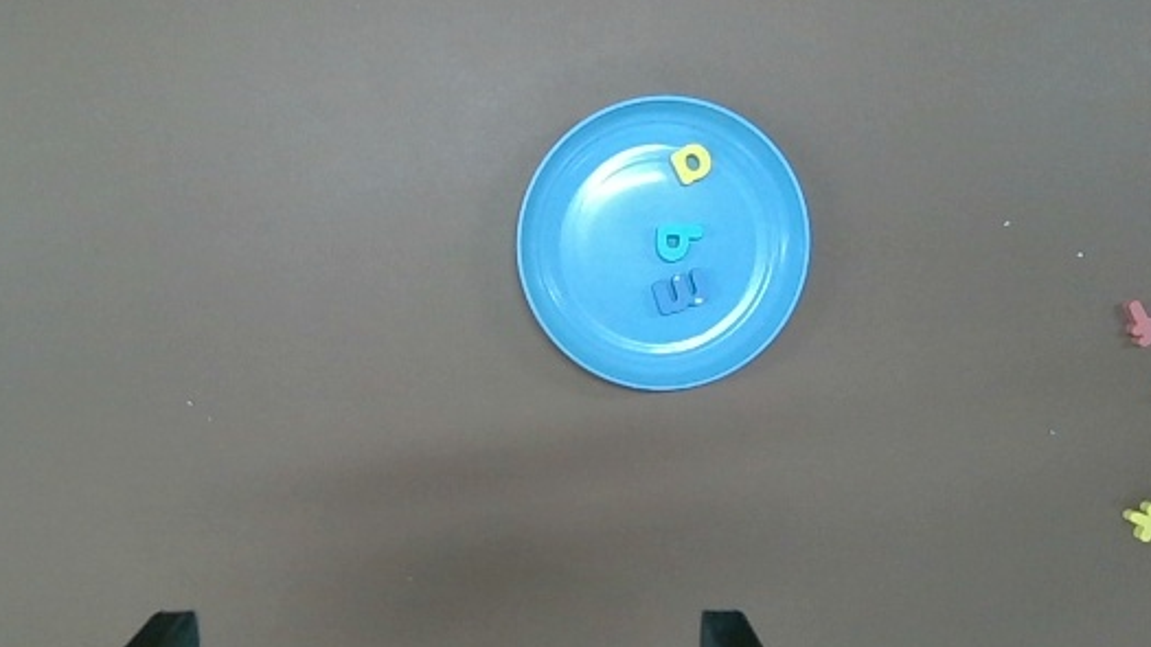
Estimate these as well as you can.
How broad is the blue plate at (663, 213)? Answer: The span of the blue plate at (663, 213) from edge to edge is 19.6 centimeters.
Distance of the blue plate at (663, 213) from the lens? Answer: The distance between the camera and the blue plate at (663, 213) comes out to 58.2 centimeters.
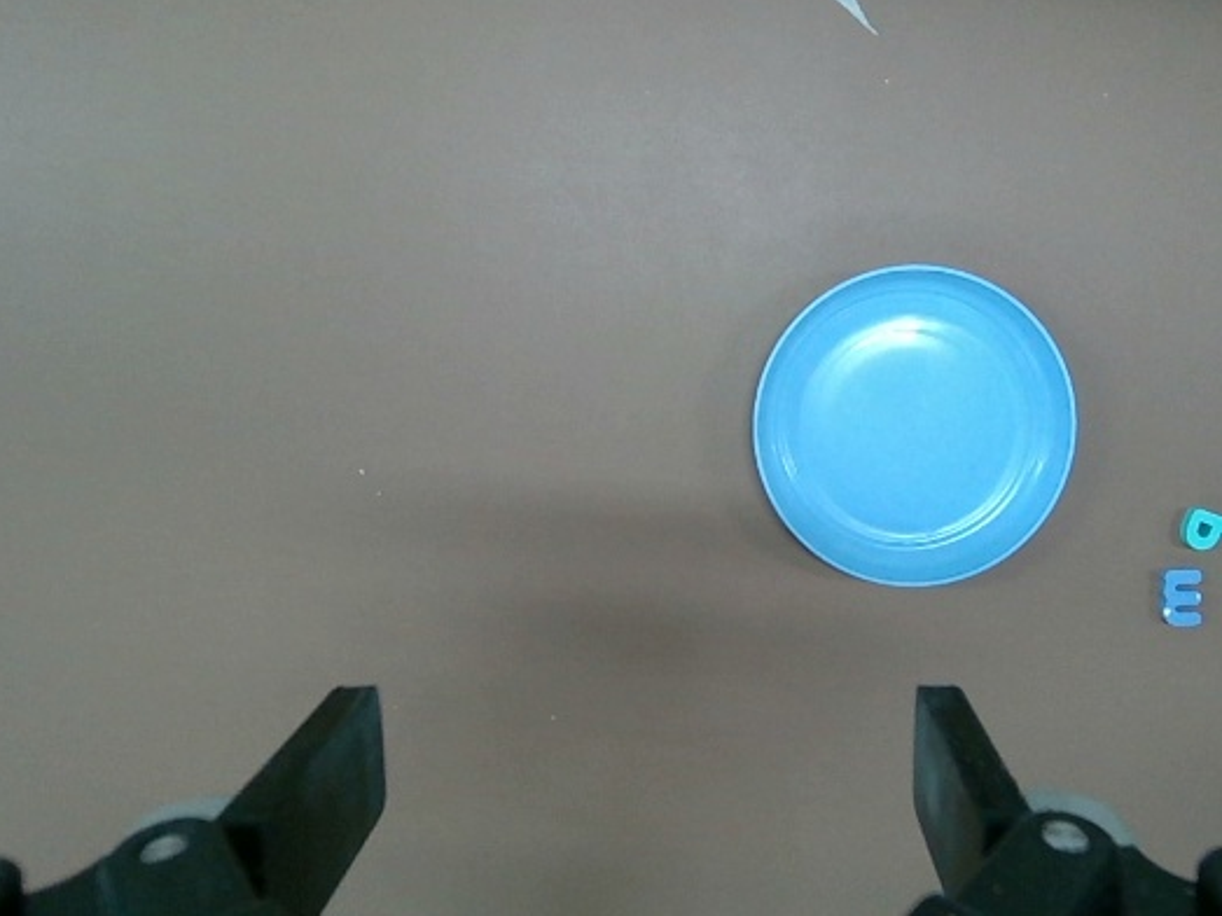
Distance of the blue plate at (917, 396) from the lens? Answer: The distance between the camera and the blue plate at (917, 396) comes out to 56.4 centimeters.
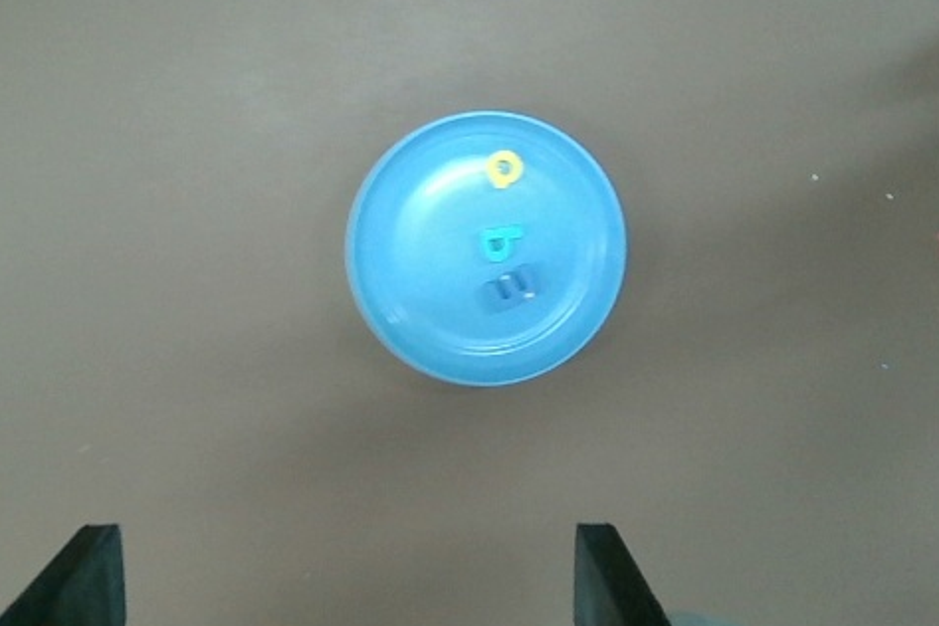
Distance of the blue plate at (484, 234) from the lens? Answer: The distance between the camera and the blue plate at (484, 234) comes out to 55.9 centimeters.
